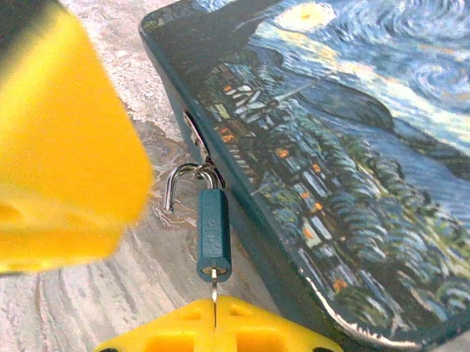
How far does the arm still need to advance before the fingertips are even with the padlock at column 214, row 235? The gripper's remaining advance to be level with the padlock at column 214, row 235 is 0.5 in.
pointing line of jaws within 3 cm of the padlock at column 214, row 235 Yes
